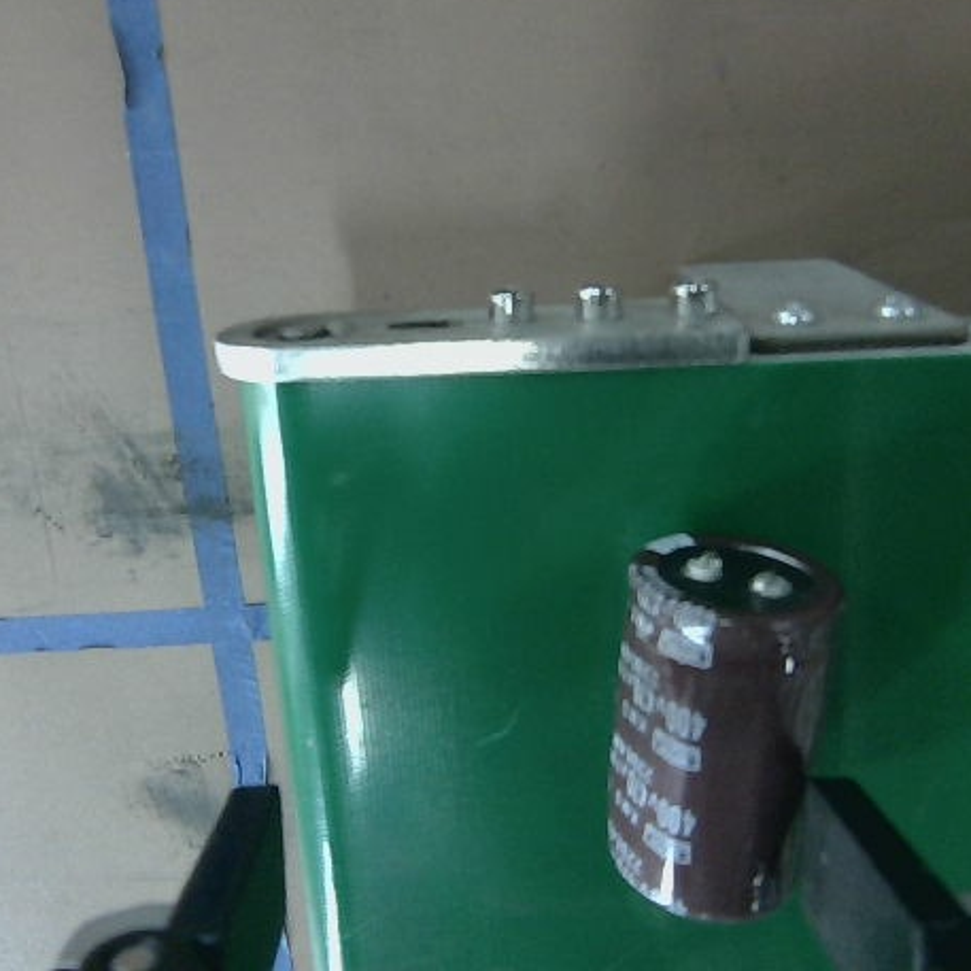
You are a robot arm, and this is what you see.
| end effector centering move for the capacitor located at (723,653) (cm) | right: 2.5; up: 3.3 |
